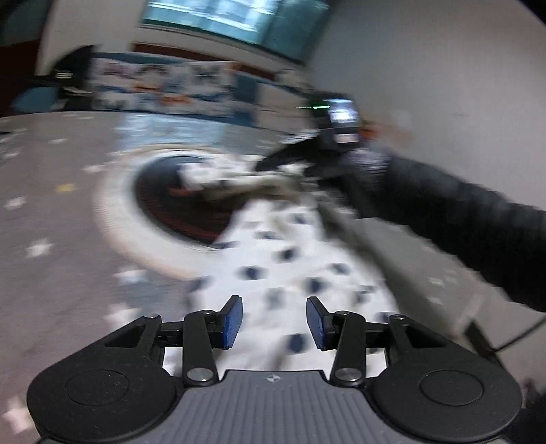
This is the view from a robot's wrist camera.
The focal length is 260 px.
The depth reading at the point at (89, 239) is 0.2 m.
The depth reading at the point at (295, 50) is 2.5 m.
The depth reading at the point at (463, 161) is 1.4 m.
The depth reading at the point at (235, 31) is 2.1 m.
